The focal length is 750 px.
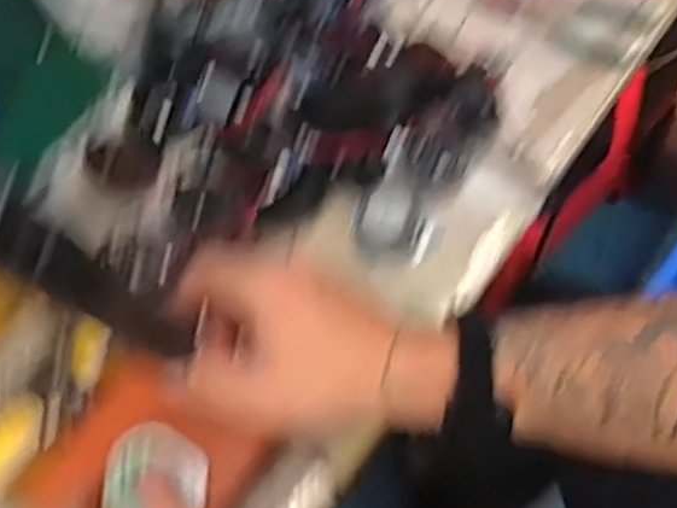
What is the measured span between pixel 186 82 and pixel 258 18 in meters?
0.076

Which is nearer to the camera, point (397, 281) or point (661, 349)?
point (661, 349)

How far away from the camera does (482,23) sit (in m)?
0.621

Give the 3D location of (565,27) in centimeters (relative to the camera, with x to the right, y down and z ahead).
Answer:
(18.9, -18.9, 59.2)

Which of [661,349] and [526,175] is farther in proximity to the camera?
[526,175]

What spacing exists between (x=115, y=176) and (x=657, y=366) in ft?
1.346

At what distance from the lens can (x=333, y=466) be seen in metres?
0.497

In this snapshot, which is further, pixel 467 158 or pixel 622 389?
pixel 467 158

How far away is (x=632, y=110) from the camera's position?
1115mm

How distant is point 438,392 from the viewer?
39.3cm

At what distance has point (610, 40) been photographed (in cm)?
57.7

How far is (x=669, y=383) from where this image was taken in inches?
14.05

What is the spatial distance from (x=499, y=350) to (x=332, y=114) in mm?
279

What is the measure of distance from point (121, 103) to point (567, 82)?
1.176 ft

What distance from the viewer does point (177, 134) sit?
0.593m

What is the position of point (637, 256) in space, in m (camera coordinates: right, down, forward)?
(0.506, 0.004, 1.223)

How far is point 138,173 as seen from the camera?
1.940 ft

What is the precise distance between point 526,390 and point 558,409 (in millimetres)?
18

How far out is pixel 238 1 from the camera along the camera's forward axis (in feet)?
1.848

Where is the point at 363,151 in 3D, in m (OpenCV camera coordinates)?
(0.020, -0.078, 0.562)

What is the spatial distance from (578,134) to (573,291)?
76.1 cm
